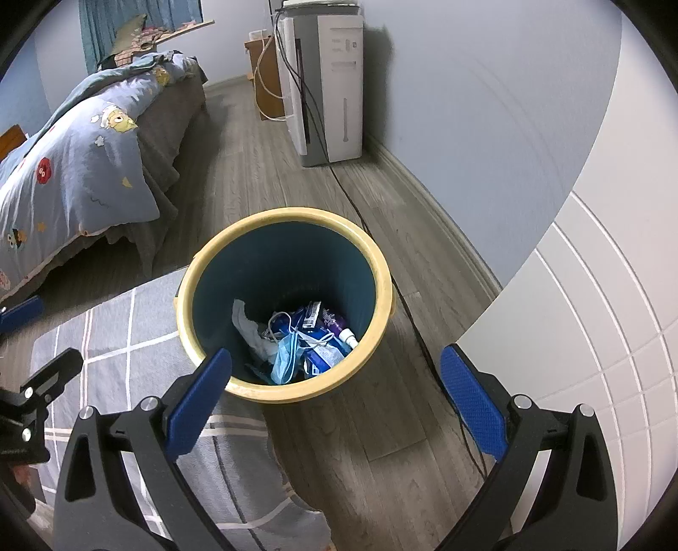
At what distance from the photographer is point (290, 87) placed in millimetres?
687

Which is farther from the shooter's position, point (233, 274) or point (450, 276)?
point (450, 276)

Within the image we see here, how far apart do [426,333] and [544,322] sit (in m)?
0.297

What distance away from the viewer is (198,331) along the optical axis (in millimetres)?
278

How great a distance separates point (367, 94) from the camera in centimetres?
79.2

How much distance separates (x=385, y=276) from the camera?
0.292 metres

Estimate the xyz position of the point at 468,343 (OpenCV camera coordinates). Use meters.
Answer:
(0.247, 0.122, 0.432)

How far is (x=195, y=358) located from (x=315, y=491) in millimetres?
336

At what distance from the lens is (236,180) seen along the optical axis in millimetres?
884

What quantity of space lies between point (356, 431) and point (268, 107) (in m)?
1.500

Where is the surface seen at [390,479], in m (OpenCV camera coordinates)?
(0.099, 0.364, 0.358)

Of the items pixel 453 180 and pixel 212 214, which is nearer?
pixel 453 180

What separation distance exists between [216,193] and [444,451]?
3.315 ft

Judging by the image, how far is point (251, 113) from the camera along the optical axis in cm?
135.7

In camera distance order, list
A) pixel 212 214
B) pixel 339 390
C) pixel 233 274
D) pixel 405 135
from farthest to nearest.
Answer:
pixel 212 214
pixel 405 135
pixel 339 390
pixel 233 274

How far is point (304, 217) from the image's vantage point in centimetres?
35.8

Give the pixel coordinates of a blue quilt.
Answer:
(77, 169)

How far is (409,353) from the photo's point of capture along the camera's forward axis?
0.502 meters
